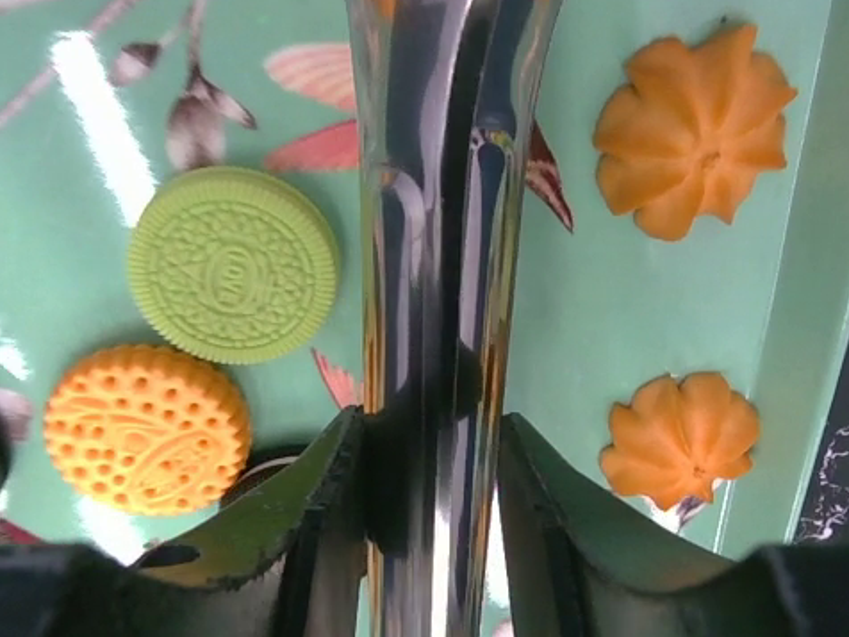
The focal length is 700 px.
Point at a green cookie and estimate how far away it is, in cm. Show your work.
Pixel: (232, 264)
Edges: (128, 247), (337, 282)
Span in the image = sqrt((337 - 128)^2 + (282 - 247)^2) = 212 px
Real span: about 4.4 cm
Distance = focal length * real span / span in the image = 700 * 4.4 / 212 = 14.5 cm
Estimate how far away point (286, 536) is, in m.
0.082
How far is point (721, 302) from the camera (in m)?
0.173
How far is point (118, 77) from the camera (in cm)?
13.4
